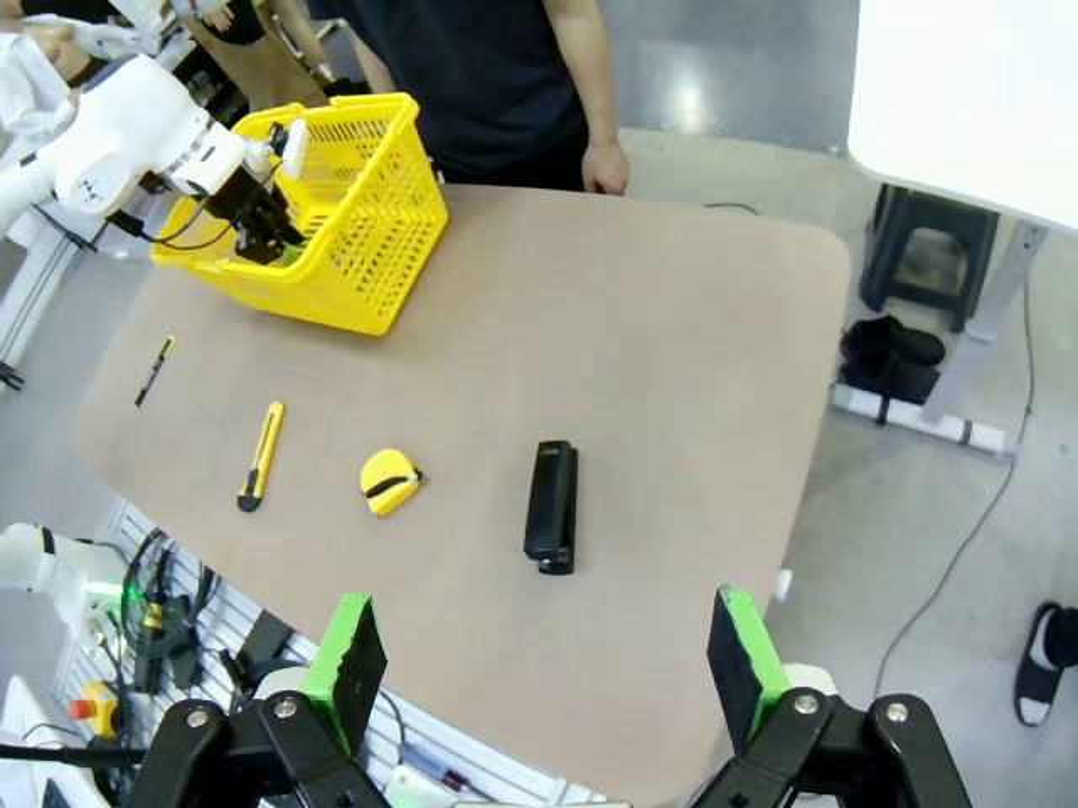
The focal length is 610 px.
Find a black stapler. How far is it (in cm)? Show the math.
Pixel: (551, 505)
Endpoints: (548, 573), (553, 441)
Span in pixels = √((553 − 548)² + (573 − 441)²) = 132 px
Actual span ≈ 11.8 cm
Distance = focal length × actual span / span in pixels = 610 × 11.8 / 132 = 54.5 cm
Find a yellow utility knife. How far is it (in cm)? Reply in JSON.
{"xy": [253, 492], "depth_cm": 68.5}
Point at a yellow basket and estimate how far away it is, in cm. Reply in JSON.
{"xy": [368, 214], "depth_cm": 60.8}
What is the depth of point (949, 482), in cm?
125.3
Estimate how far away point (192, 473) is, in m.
0.753
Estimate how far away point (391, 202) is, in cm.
64.1
